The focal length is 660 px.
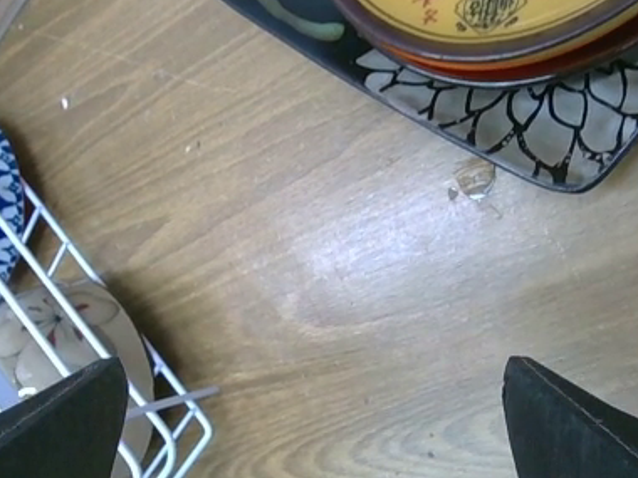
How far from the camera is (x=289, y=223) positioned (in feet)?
0.982

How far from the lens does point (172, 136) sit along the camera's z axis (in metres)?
0.335

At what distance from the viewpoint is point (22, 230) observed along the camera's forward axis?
376 mm

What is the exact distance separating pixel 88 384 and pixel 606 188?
18.1 centimetres

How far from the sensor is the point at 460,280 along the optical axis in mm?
257

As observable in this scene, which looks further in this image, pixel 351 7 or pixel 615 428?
pixel 351 7

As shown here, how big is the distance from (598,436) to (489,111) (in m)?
0.154

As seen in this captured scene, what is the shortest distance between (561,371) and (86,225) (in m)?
0.265

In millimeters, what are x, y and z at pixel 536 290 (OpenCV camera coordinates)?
(81, 19, 241)

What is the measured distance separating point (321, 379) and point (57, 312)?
0.127 meters

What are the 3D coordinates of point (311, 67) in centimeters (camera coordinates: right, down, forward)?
(-0.3, -7.3, 28.8)

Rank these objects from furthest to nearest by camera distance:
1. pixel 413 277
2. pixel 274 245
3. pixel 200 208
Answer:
pixel 200 208
pixel 274 245
pixel 413 277

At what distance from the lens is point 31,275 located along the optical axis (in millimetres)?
404

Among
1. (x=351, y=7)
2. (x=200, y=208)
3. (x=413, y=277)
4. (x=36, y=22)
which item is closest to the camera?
(x=351, y=7)

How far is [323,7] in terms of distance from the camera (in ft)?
0.861

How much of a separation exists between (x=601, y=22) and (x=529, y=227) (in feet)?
0.264

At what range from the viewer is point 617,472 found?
0.084 m

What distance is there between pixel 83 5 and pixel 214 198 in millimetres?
135

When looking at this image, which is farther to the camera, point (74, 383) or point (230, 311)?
point (230, 311)

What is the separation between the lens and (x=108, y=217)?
364 mm

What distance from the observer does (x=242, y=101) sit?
1.016 feet

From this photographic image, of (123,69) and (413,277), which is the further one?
(123,69)

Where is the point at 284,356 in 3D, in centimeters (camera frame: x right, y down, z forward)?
(-1.6, 5.5, 30.7)
